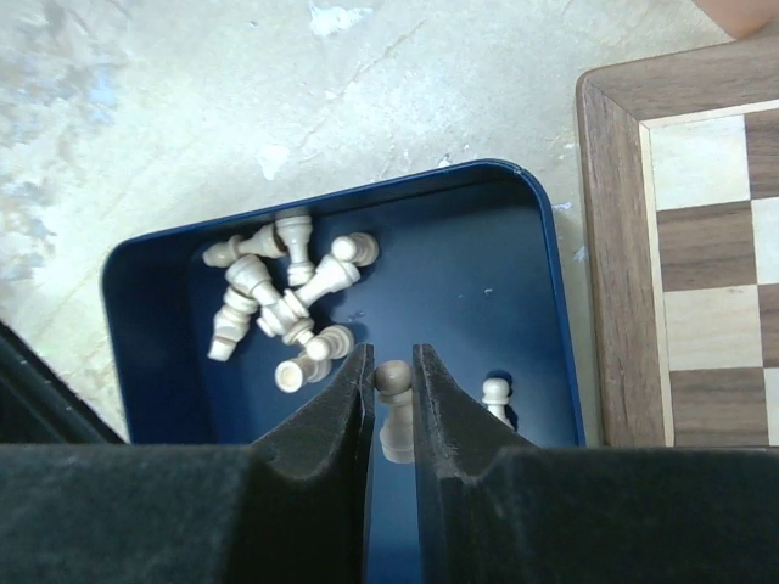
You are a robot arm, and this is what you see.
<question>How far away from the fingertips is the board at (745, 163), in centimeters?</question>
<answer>Something like 14.1 cm.</answer>
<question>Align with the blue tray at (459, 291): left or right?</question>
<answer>Looks like right.</answer>
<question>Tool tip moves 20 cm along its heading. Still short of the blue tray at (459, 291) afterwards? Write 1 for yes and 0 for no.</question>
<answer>0</answer>
